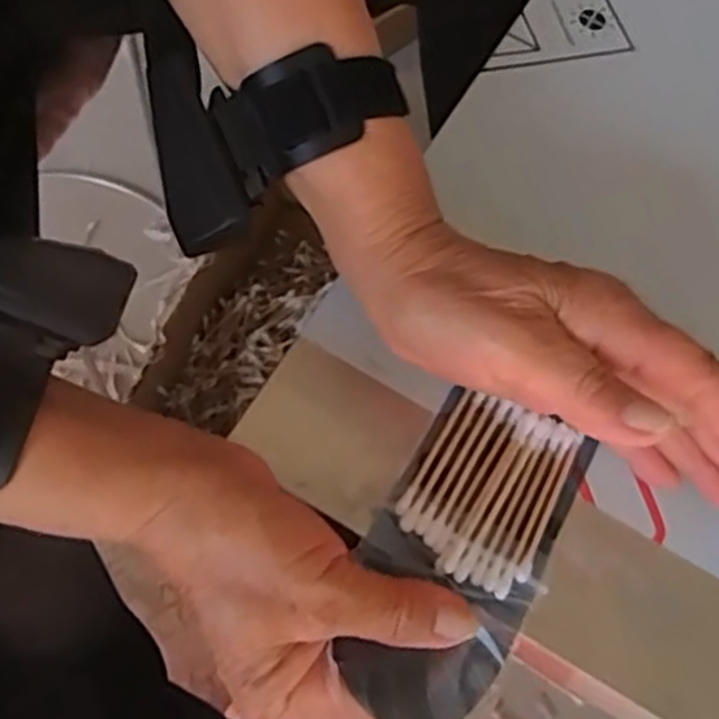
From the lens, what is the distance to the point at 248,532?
0.26 m

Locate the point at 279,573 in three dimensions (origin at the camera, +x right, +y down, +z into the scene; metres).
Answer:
(-0.025, 0.065, 0.255)

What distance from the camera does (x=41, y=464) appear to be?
0.807 feet

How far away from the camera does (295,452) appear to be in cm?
31.6

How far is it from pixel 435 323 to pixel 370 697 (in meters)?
0.12

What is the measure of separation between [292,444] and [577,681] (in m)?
0.13

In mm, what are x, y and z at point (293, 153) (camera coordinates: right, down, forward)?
(-23, -73, 283)

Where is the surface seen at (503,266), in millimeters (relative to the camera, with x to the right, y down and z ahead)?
(47, -31, 269)

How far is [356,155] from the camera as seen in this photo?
282 mm

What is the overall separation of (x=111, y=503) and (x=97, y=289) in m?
0.07

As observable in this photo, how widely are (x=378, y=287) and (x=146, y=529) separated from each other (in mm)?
109

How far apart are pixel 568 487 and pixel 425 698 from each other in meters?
0.10

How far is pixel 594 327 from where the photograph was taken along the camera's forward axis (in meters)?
0.26

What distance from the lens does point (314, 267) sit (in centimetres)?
83.6

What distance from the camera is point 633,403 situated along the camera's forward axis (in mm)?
260

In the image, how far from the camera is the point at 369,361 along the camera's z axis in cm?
33.3

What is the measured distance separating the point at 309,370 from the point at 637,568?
14.5 cm

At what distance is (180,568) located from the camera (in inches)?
10.29
